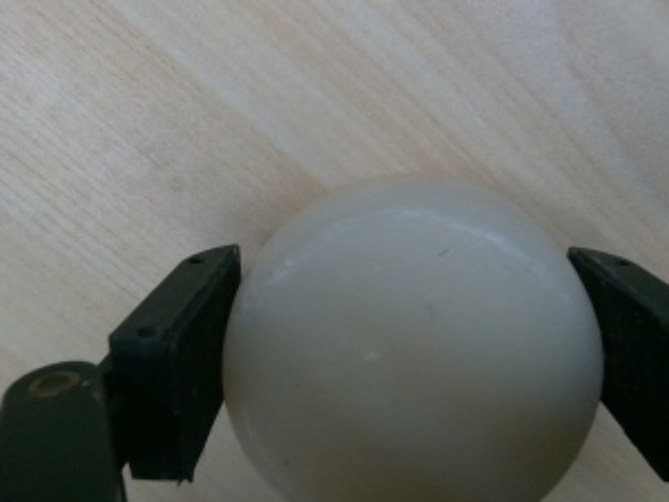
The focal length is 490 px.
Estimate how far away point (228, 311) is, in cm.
8.7
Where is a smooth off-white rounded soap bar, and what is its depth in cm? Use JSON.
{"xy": [411, 349], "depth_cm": 7.6}
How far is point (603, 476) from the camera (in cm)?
11.9
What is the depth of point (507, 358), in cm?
7.6
